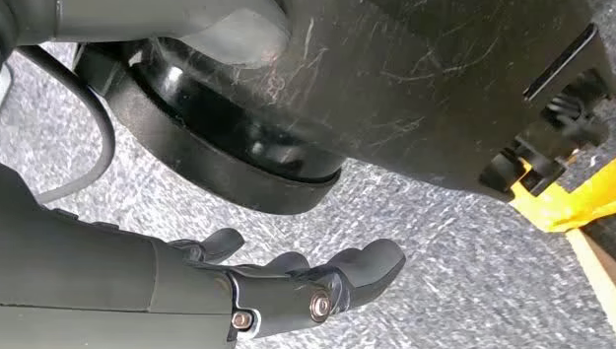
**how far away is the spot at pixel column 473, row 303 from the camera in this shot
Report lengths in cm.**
Approximately 61.7 cm.

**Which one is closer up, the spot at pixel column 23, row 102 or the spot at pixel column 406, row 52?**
The spot at pixel column 406, row 52.

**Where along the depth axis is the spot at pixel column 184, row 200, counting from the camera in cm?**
Approximately 82.9 cm.

